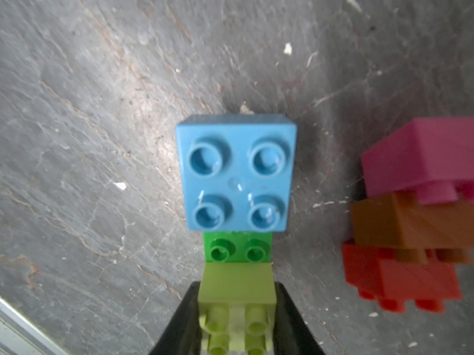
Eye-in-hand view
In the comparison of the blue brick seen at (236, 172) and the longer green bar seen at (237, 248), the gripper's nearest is the longer green bar.
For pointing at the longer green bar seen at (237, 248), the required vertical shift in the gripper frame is up.
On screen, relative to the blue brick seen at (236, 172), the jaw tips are lower.
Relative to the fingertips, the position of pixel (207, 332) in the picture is lower.
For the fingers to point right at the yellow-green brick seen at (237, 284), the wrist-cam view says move up.
